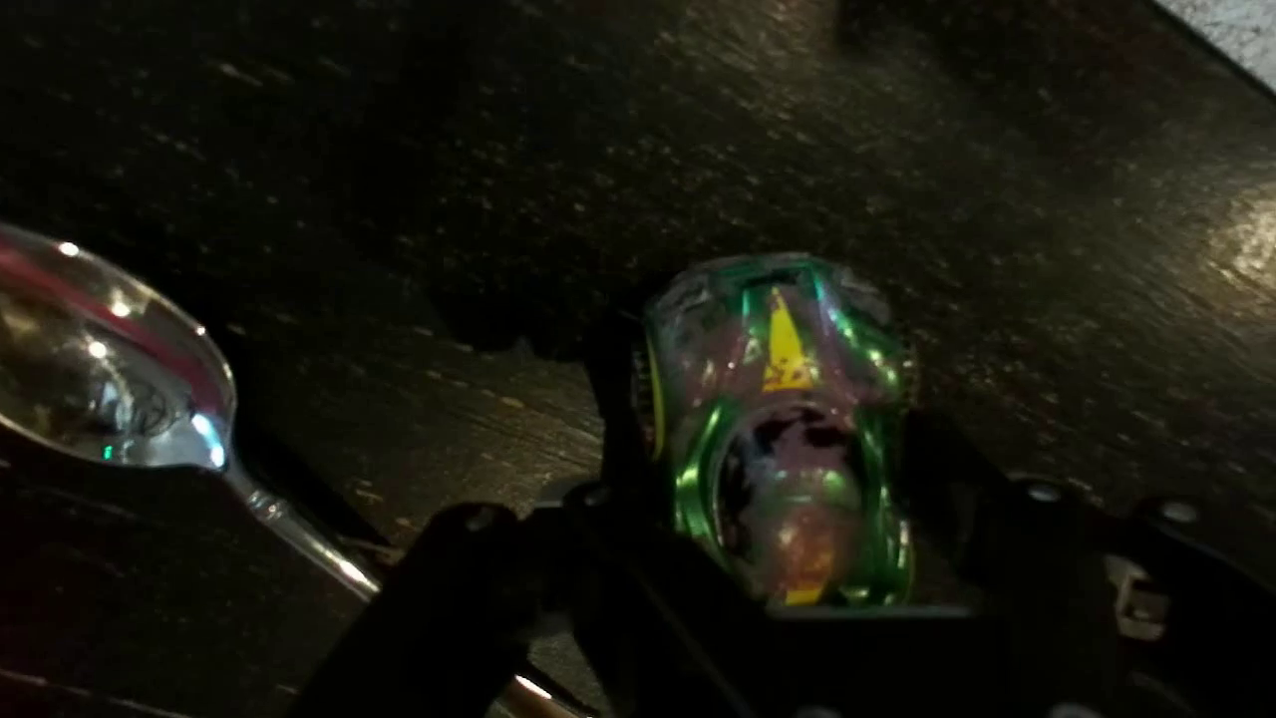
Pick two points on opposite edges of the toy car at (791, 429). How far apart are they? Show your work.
Real span: about 5.1 cm
Endpoints: (642, 429), (899, 429)
Span in pixels = 899 - 642 = 257 px
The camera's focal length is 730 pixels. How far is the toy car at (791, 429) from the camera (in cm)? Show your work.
Depth = focal length * real span / span in pixels = 730 * 5.1 / 257 = 14.5 cm
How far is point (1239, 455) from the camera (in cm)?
21.4
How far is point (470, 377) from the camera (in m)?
0.17
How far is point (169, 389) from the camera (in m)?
0.15
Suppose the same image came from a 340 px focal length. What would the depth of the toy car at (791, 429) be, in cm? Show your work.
Depth = focal length * real span / span in pixels = 340 * 5.1 / 257 = 6.7 cm
